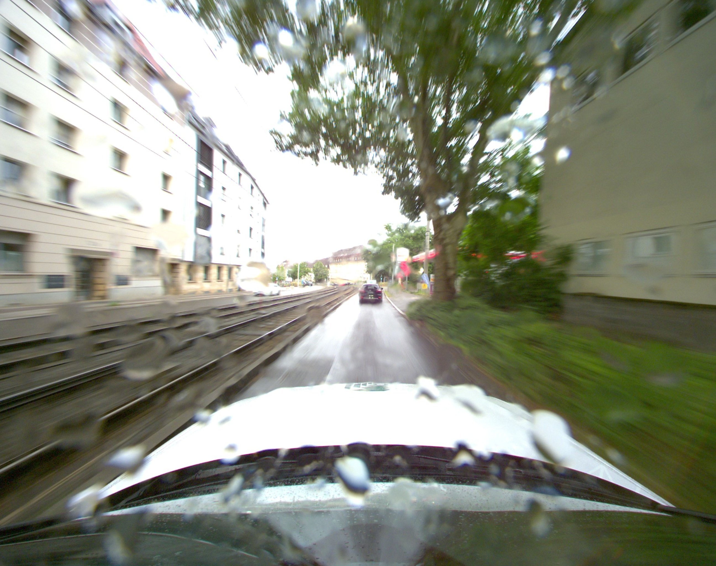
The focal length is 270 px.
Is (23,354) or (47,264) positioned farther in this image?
(47,264)

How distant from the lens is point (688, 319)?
5391 mm

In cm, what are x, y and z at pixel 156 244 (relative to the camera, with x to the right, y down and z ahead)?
(-1617, -283, 2101)

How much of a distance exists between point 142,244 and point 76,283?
5.15 metres

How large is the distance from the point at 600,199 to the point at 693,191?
2.31 meters

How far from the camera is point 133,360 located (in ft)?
15.9

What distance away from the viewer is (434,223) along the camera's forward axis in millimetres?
9095

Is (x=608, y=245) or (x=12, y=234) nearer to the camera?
(x=608, y=245)

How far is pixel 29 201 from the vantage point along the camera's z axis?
12.9 m

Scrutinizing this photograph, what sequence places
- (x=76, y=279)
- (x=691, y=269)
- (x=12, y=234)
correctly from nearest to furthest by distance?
(x=691, y=269) → (x=12, y=234) → (x=76, y=279)

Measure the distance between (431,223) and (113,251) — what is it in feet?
66.4

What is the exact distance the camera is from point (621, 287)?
26.3 feet

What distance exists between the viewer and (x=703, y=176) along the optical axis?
628 cm

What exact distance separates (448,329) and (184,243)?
85.1 ft

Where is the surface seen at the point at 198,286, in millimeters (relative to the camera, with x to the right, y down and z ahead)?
(-16443, 464, 26706)

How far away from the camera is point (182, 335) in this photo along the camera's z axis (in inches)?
296

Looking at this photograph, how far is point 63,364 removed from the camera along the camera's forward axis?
482cm

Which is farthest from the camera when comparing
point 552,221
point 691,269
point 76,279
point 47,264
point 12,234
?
point 76,279

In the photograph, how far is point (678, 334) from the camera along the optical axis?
5.53 m

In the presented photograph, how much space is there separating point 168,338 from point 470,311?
7.94 meters

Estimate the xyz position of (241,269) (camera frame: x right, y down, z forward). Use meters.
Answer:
(-16.38, -1.60, 36.19)

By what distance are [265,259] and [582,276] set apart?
4987cm

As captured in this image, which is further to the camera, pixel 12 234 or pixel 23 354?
pixel 12 234
